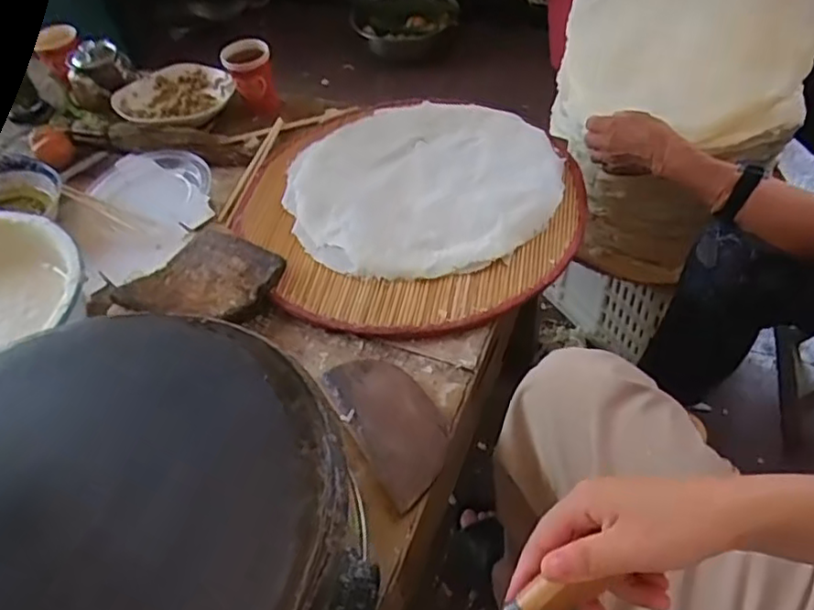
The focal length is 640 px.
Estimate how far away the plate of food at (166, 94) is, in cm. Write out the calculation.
Edge pixels: (113, 93), (230, 98)
Physical size: about 18.2 cm
Size in pixels = sqrt((230 - 113)^2 + (98 - 93)^2) = 117 px
Distance from the camera = focal length * physical size / size in pixels = 640 * 18.2 / 117 = 99.6 cm
